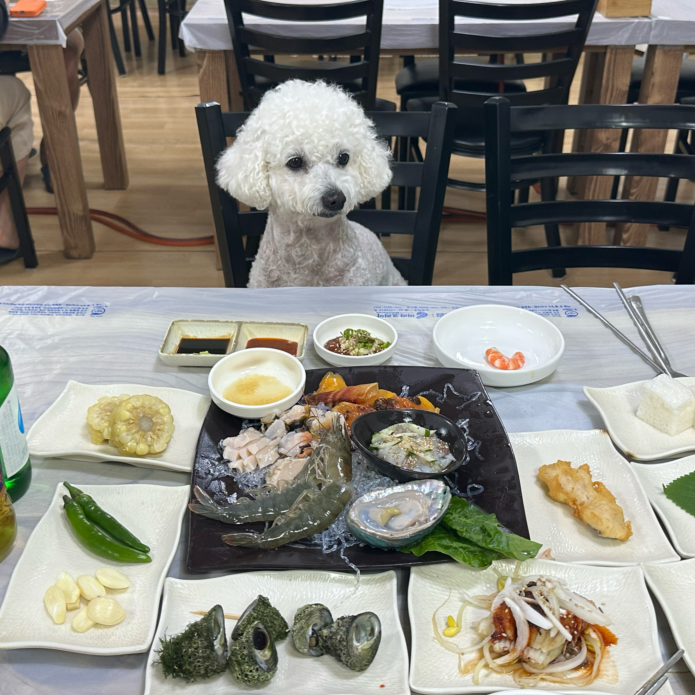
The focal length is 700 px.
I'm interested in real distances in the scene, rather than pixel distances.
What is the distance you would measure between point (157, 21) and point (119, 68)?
58.4 inches

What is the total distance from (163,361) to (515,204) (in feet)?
3.01

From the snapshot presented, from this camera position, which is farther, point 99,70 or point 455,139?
point 99,70

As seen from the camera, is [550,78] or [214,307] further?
[550,78]

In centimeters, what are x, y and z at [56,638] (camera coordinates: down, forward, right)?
(30, 74, -30)

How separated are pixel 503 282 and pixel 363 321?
518 millimetres

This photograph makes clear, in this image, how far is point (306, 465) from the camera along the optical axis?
36.2 inches

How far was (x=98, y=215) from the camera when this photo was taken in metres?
3.51

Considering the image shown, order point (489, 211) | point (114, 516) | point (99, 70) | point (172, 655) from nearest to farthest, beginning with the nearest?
point (172, 655)
point (114, 516)
point (489, 211)
point (99, 70)

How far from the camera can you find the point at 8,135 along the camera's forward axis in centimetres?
273

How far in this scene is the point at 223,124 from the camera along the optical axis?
1.63 metres

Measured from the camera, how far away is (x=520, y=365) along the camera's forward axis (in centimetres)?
118

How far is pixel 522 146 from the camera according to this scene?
8.69ft

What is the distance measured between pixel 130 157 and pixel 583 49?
2.63 meters

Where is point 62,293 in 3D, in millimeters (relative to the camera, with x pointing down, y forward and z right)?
(-106, 1375, -558)

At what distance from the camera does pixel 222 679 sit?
28.0 inches

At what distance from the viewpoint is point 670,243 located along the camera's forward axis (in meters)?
3.19

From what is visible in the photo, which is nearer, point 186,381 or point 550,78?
point 186,381

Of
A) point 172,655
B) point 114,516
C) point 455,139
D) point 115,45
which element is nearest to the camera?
point 172,655

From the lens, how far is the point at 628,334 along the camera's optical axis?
128cm

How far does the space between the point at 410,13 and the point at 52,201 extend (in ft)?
6.68

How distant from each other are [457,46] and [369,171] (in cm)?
97

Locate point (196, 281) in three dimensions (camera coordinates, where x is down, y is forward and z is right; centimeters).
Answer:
(-28, 298, -64)
